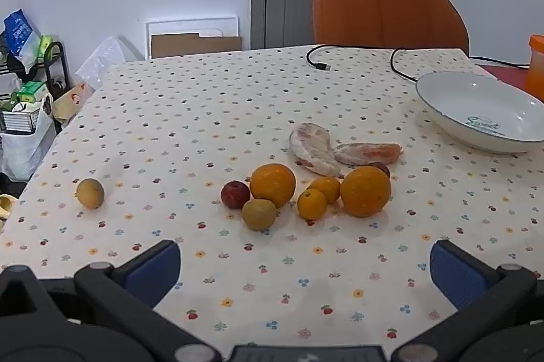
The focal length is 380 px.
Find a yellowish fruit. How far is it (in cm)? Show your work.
Pixel: (273, 182)
Edge pixels: (252, 174), (294, 191)
Apparent size = sqrt((294 - 252)^2 + (191 - 174)^2) = 45 px
Actual size ≈ 3.9 cm
Distance from the camera = focal length * actual size / apparent size = 380 * 3.9 / 45 = 32.9 cm
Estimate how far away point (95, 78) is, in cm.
158.0
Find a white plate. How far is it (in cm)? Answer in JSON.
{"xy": [485, 113], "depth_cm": 51.6}
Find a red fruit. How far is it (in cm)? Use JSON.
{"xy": [235, 194], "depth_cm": 32.0}
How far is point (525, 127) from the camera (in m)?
0.48
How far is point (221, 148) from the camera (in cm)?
41.1
